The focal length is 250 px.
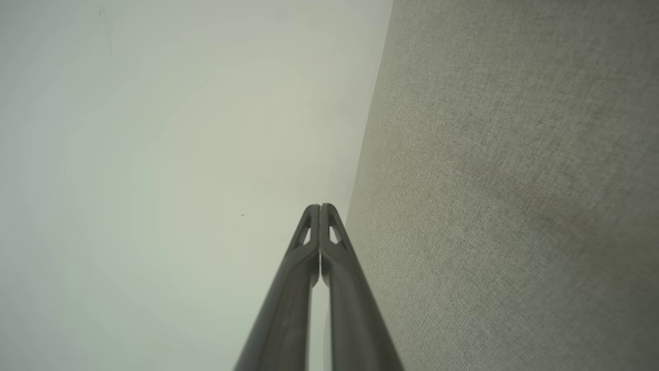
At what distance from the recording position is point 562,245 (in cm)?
12.6

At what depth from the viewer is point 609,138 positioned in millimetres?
109

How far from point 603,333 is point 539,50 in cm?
15.2

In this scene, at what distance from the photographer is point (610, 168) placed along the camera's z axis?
0.356ft

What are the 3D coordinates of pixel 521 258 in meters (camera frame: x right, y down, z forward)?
(0.112, 0.032, 0.146)

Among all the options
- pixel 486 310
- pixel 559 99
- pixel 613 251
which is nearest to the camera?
pixel 613 251

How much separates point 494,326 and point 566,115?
0.131 meters

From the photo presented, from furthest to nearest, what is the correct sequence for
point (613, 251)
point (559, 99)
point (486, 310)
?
point (486, 310)
point (559, 99)
point (613, 251)

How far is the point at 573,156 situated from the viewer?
0.123 meters

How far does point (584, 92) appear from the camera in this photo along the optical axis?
4.70 inches

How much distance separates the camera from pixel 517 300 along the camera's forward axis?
14.7cm

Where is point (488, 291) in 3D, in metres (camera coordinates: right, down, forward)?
(0.104, 0.058, 0.165)

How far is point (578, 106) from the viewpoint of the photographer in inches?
4.78

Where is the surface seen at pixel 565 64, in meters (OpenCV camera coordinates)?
(0.124, -0.074, 0.128)

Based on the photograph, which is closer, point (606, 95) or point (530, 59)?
point (606, 95)

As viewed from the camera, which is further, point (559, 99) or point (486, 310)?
point (486, 310)

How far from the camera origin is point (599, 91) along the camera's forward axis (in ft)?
0.370

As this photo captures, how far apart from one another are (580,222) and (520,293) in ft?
0.172

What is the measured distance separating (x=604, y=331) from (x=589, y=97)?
0.110 meters

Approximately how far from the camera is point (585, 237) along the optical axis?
0.117m

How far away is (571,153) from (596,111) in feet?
0.069

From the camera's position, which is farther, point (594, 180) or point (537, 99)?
point (537, 99)

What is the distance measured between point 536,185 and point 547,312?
0.227 ft
